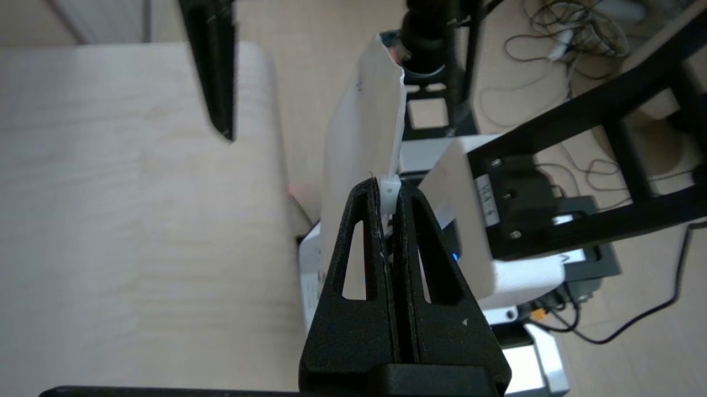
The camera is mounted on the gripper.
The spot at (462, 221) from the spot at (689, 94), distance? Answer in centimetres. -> 16.3 cm
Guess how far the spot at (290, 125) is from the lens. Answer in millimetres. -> 1207 mm
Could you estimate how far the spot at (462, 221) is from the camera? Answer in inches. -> 12.1 in
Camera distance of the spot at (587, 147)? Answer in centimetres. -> 136.3 cm
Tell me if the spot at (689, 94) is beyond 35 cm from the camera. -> no
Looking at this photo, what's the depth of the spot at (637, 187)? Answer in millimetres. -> 222 mm
